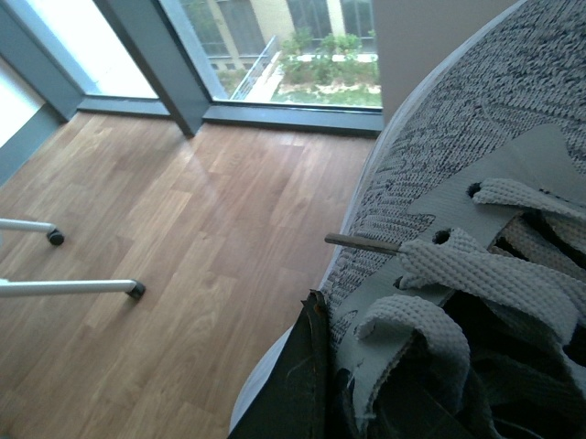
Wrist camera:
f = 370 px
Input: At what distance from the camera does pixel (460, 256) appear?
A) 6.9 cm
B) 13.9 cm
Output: A
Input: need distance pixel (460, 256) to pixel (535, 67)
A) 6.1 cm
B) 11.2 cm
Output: A
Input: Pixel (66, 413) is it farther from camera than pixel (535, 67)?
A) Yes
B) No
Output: A
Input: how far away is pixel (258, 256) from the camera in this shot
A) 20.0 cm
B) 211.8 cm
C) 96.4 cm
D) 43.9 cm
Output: C
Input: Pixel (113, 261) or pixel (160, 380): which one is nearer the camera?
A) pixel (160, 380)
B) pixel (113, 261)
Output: A
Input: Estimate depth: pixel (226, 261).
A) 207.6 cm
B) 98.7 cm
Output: B
